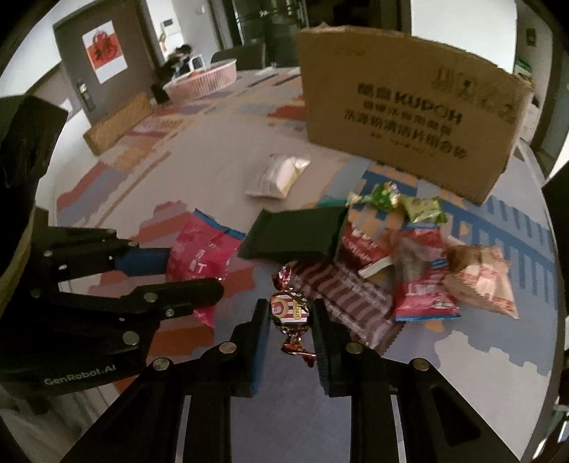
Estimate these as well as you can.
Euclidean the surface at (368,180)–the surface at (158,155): 36 centimetres
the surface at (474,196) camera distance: 17 centimetres
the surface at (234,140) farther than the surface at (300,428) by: 22 centimetres
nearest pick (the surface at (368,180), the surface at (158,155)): the surface at (368,180)
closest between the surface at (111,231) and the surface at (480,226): the surface at (111,231)
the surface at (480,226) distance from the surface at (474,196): 3 centimetres
